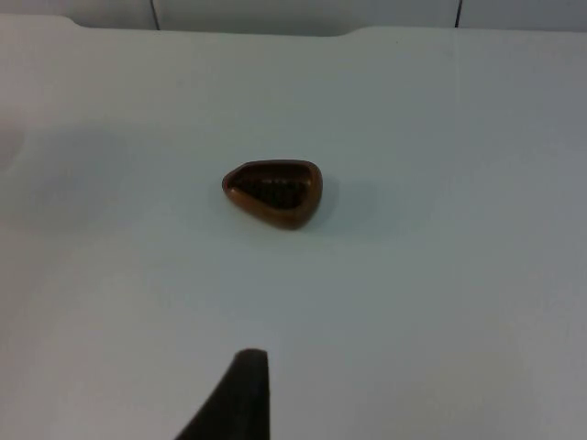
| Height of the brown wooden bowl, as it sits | 24 mm |
